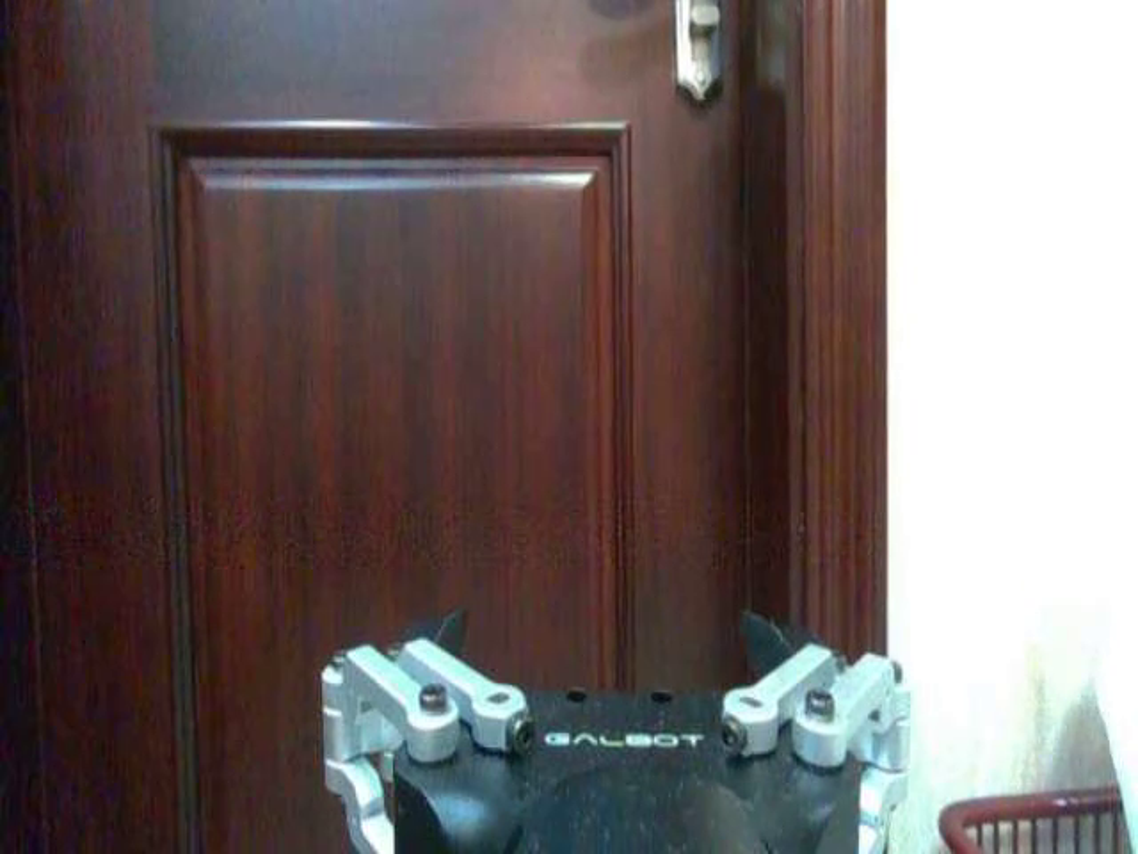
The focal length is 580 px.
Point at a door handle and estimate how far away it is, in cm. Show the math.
Location: (708, 52)
Edges: (676, 51), (721, 51)
Size in pixels = 721 - 676 = 45 px
True size: about 4.2 cm
Distance = focal length * true size / size in pixels = 580 * 4.2 / 45 = 54.1 cm
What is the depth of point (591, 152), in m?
0.558
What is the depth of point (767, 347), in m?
0.520
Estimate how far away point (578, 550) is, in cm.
56.5
